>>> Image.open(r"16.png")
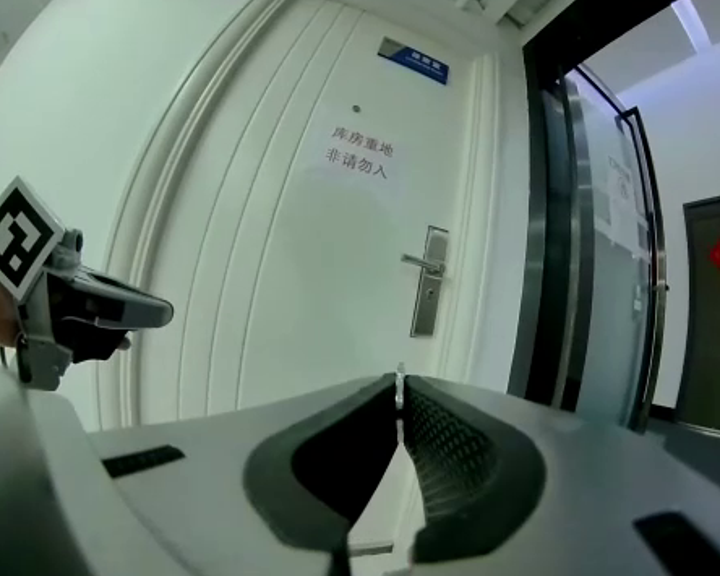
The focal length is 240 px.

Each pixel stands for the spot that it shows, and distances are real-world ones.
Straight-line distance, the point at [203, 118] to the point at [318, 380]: 31 inches.
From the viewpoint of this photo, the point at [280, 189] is 25 inches away.
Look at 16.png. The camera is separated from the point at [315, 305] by 26 inches.
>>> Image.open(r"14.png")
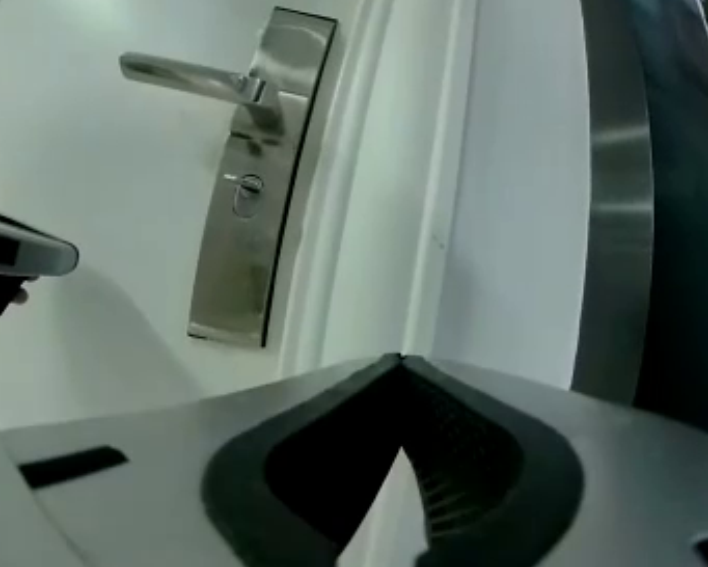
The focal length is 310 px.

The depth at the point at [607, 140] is 10 inches.
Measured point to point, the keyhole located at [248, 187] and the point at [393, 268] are 6 inches apart.
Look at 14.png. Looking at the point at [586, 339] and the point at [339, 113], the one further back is the point at [586, 339].
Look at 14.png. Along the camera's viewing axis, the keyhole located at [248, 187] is 10 inches out.
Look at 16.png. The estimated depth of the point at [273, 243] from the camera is 25 inches.
